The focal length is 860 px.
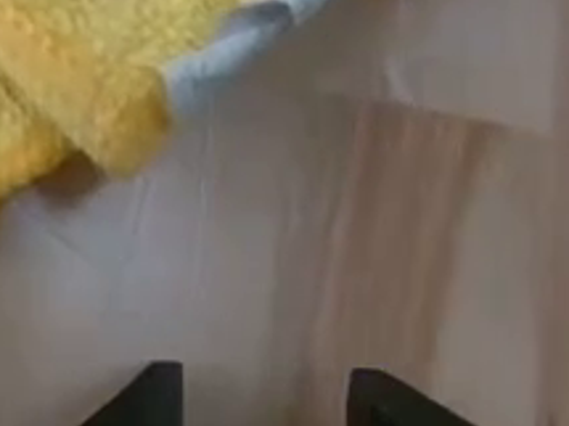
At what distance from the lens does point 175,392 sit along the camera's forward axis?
0.095m

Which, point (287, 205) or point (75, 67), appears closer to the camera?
point (75, 67)

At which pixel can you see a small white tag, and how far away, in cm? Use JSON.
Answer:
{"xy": [247, 35], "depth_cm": 10.5}

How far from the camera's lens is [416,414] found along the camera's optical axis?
0.091m

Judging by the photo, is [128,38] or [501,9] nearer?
[128,38]

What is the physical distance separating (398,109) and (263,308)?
35 millimetres

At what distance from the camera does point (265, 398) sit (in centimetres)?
11.5

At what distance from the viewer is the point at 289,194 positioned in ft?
0.392

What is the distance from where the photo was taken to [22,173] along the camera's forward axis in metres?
0.099

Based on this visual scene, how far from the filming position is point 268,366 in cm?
11.6

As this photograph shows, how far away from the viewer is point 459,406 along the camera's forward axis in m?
0.127

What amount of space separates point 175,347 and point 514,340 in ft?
0.173

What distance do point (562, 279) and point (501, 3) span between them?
0.141 ft

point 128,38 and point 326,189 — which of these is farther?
point 326,189

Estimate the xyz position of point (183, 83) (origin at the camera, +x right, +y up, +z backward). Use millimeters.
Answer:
(-12, 15, -101)

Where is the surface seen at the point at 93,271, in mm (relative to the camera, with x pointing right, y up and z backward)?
(-25, -7, -108)

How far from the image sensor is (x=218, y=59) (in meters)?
0.103

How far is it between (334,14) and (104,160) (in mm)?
44
